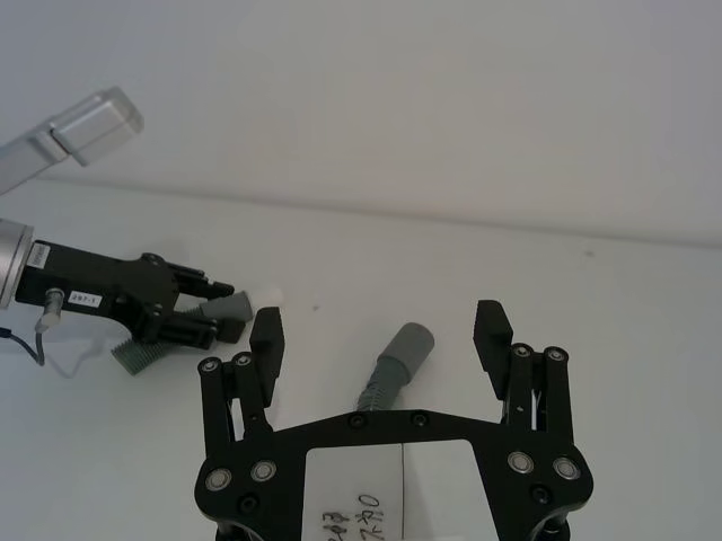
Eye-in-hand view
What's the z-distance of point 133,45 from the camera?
~16.5 inches.

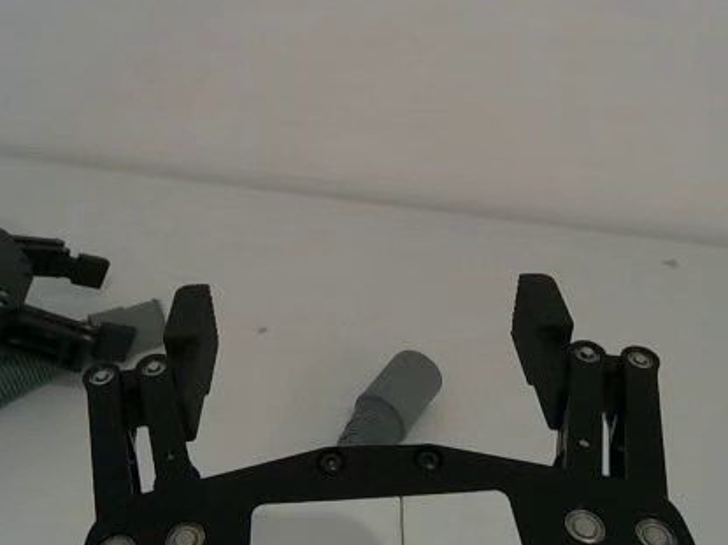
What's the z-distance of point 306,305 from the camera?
~15.9 inches.

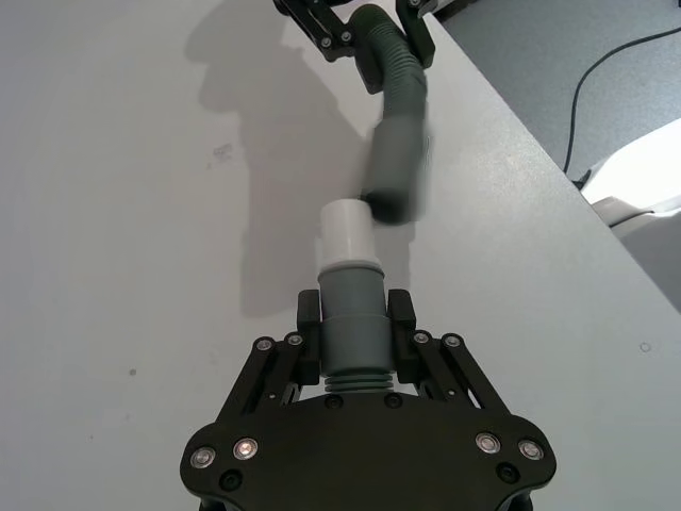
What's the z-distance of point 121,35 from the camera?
~18.2 inches.

